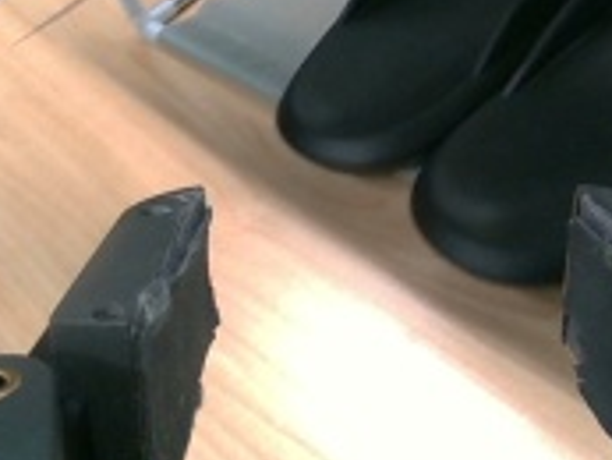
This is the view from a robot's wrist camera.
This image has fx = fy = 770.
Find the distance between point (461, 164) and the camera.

roughly 28.4 cm

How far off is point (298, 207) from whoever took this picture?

roughly 34.6 cm

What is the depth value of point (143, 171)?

roughly 39.3 cm

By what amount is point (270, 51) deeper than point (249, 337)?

roughly 10.3 cm

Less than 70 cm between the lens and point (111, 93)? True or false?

true

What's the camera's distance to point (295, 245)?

roughly 33.3 cm

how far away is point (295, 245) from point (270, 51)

roughly 13.2 cm

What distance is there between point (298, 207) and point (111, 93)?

roughly 16.0 cm

